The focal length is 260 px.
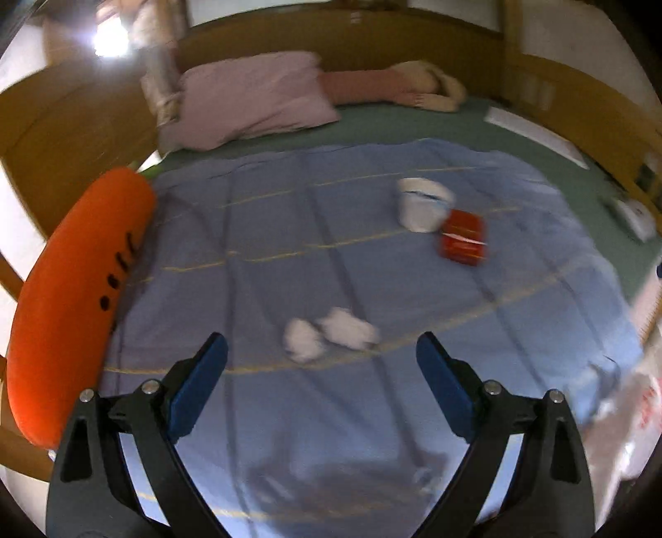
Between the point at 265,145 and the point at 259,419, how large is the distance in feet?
2.036

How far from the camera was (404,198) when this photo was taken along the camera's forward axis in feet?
1.162

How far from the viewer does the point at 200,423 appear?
200 millimetres

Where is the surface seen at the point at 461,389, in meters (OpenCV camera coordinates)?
(0.048, 0.042, 0.070)

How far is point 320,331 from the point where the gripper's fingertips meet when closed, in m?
0.135

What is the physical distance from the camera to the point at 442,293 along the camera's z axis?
27.9cm

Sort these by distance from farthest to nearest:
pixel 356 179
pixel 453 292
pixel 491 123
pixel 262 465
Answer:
pixel 491 123, pixel 356 179, pixel 453 292, pixel 262 465

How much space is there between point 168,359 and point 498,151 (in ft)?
2.739

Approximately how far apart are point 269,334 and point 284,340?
1.8 cm

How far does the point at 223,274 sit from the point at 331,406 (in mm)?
217

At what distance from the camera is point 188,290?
1.019 ft

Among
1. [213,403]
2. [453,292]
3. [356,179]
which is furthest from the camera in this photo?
[356,179]

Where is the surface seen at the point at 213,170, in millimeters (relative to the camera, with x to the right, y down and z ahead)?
(-257, -229, 539)

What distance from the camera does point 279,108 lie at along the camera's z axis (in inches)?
25.04

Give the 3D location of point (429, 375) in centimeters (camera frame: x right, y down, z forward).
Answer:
(4.7, 4.7, 9.6)

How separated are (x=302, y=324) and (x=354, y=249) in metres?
0.131

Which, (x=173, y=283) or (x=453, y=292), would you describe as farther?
(x=173, y=283)

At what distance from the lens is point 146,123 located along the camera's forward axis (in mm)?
622

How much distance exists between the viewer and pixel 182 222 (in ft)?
1.357

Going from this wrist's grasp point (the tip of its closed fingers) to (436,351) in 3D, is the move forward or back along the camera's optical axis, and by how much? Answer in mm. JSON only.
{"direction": "back", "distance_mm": 38}

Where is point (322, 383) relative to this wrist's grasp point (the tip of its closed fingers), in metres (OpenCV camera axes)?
(0.001, 0.077, 0.095)

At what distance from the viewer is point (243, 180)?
489mm

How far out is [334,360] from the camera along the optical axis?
24.0cm

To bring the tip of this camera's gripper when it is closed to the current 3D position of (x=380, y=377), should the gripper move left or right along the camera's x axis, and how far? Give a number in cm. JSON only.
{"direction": "right", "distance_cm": 5.7}

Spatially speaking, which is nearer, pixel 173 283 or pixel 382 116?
pixel 173 283

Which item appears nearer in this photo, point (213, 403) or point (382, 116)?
point (213, 403)

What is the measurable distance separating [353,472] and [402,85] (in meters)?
1.141
